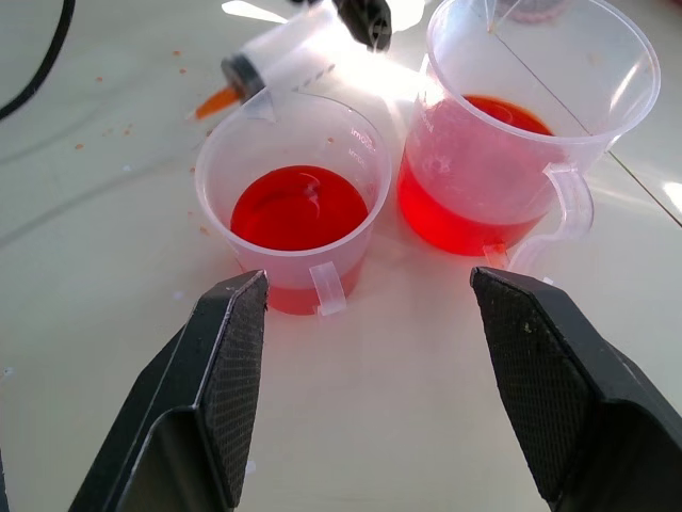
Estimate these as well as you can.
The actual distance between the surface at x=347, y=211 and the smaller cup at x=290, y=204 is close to 29 millimetres.
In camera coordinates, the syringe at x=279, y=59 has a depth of 191 millimetres.
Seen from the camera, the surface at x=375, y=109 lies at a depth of 293 millimetres.
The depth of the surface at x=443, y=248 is 242 millimetres.
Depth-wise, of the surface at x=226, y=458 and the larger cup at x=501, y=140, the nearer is the surface at x=226, y=458.
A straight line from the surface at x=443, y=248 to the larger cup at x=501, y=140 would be 89 millimetres long.
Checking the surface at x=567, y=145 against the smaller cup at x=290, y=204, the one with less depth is the surface at x=567, y=145.
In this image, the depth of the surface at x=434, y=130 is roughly 189 millimetres.
